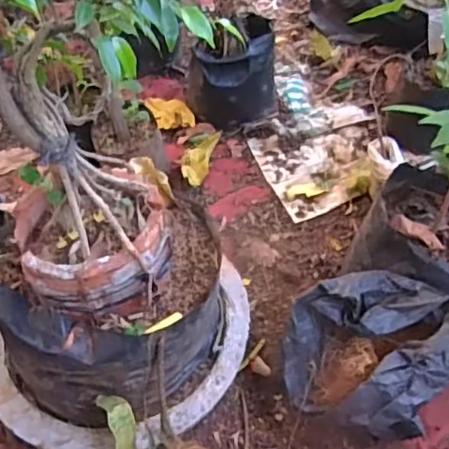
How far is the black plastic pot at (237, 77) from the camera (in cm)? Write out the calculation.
Endpoints: (245, 14), (245, 124)
Actual size ≈ 22.7 cm
Apparent size = 124 - 14 = 110 px
Focal length ≈ 590 px
Depth = focal length * actual size / apparent size = 590 * 22.7 / 110 = 121.8 cm
